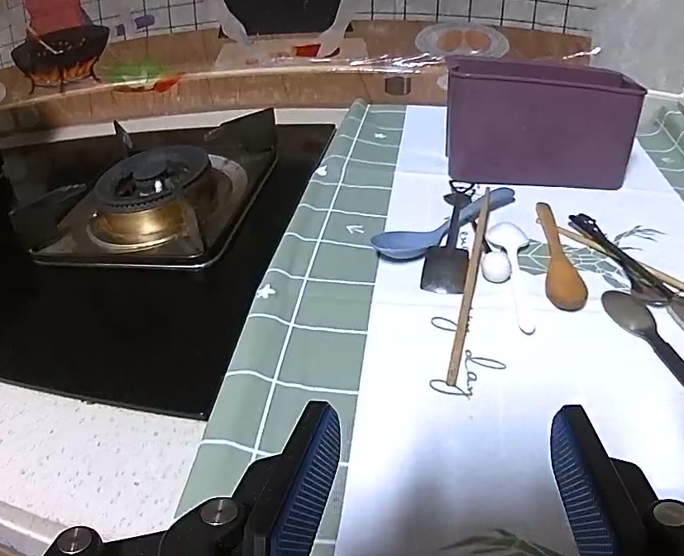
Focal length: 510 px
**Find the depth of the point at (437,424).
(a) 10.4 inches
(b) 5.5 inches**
a

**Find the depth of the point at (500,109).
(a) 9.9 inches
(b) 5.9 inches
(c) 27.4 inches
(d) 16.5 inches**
d

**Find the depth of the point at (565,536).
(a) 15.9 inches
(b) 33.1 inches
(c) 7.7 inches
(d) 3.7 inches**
c

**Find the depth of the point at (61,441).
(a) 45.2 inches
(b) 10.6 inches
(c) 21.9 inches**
b

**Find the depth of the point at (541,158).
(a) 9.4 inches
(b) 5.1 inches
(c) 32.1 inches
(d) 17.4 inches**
d

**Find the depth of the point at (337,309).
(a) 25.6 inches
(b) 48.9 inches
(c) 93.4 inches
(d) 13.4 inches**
d

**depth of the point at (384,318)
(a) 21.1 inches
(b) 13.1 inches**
b

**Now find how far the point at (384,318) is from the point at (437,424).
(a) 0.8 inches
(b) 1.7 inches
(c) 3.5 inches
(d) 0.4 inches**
c

